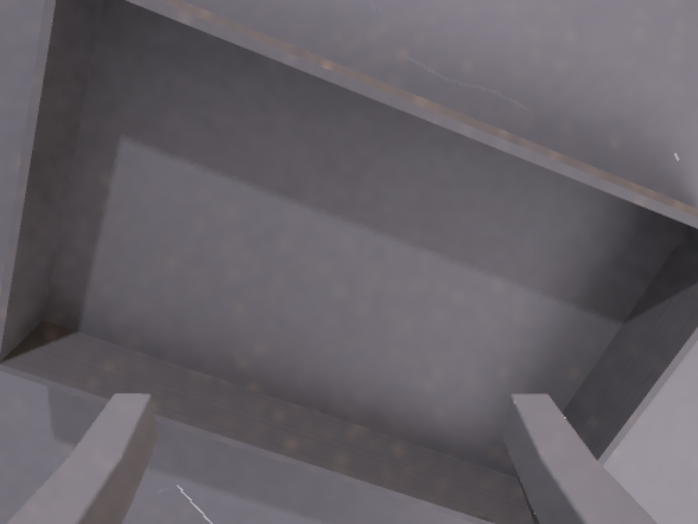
(1) What depth would a depth sensor at the camera report for point x=196, y=332, in inches?
Solution: 8.3 in
(2) Measure the straight-line distance from point x=150, y=157 to point x=196, y=332. Give it in inches.
Solution: 2.6 in
(3) Is it the case that point x=412, y=517 is closer to the camera than point x=224, y=394? Write 1 for yes and 0 for no.
Solution: 0
(4) If I'm looking through this camera, how far away is point x=472, y=335, in inches?
Solution: 8.3 in
